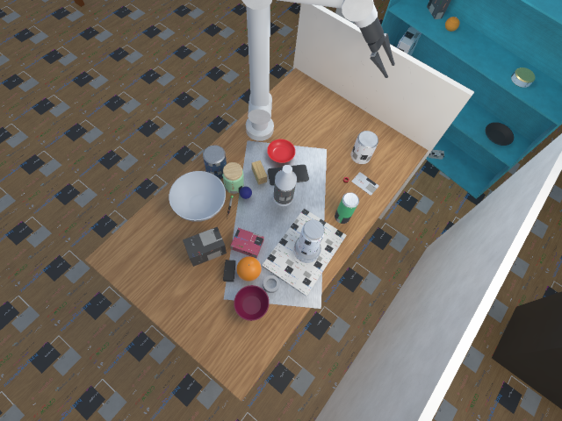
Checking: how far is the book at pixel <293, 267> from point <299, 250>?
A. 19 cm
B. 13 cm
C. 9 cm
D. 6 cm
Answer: D.
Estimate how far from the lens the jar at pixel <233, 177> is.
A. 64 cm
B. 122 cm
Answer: B.
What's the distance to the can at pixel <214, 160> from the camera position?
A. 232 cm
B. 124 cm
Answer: B.
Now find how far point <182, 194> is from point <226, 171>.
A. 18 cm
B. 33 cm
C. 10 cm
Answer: A.
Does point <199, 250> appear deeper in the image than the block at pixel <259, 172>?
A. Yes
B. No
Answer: B.
